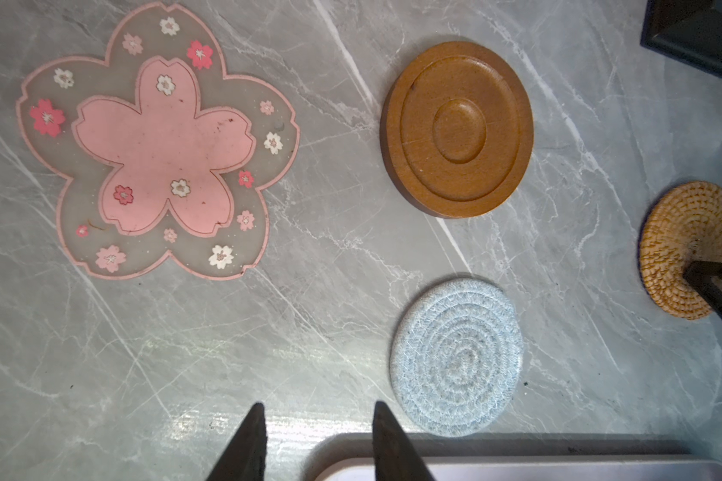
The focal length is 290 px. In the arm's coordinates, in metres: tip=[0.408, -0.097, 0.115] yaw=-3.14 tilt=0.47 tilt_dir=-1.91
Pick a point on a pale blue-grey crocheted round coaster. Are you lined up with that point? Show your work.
Pale blue-grey crocheted round coaster: pixel (458, 340)
Where the gripper would land: (291, 331)
Offset right in the picture ≈ 0.120 m
Offset up in the picture ≈ -0.010 m
Picture right, in the arm's axes = (cos(yaw), sin(yaw)) = (cos(-3.14), sin(-3.14)) = (-1.000, -0.002)
Picture up, in the arm's axes = (-sin(yaw), cos(yaw)) = (0.002, -1.000)
Move = offset right · picture right + offset up · picture up = 0.120 · (-1.000, -0.002) + (-0.010) · (0.002, -1.000) = (-0.120, 0.010) m
New position = tip + move = (0.408, -0.097) + (-0.120, 0.010) = (0.288, -0.087) m
Distance to move = √((-0.120)² + 0.010²) = 0.120 m
Lined up (within 0.02 m)? 0.120 ≥ 0.02, so no
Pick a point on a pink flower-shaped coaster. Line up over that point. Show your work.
Pink flower-shaped coaster: pixel (167, 139)
Where the gripper would land: (291, 331)
Offset right in the picture ≈ -0.074 m
Offset up in the picture ≈ 0.113 m
Picture right, in the arm's axes = (cos(yaw), sin(yaw)) = (cos(-3.14), sin(-3.14)) = (-1.000, -0.002)
Picture up, in the arm's axes = (-sin(yaw), cos(yaw)) = (0.002, -1.000)
Move = offset right · picture right + offset up · picture up = -0.074 · (-1.000, -0.002) + 0.113 · (0.002, -1.000) = (0.074, -0.113) m
New position = tip + move = (0.408, -0.097) + (0.074, -0.113) = (0.482, -0.210) m
Distance to move = √(0.074² + (-0.113)²) = 0.135 m
Lined up to begin with (within 0.02 m)? 0.135 ≥ 0.02, so no
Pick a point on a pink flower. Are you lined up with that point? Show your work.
Pink flower: pixel (49, 117)
Where the gripper would land: (291, 331)
Offset right in the picture ≈ -0.136 m
Offset up in the picture ≈ 0.121 m
Picture right, in the arm's axes = (cos(yaw), sin(yaw)) = (cos(-3.14), sin(-3.14)) = (-1.000, -0.002)
Picture up, in the arm's axes = (-sin(yaw), cos(yaw)) = (0.002, -1.000)
Move = offset right · picture right + offset up · picture up = -0.136 · (-1.000, -0.002) + 0.121 · (0.002, -1.000) = (0.136, -0.121) m
New position = tip + move = (0.408, -0.097) + (0.136, -0.121) = (0.544, -0.218) m
Distance to move = √(0.136² + (-0.121)²) = 0.182 m
Lined up (within 0.02 m)? 0.182 ≥ 0.02, so no
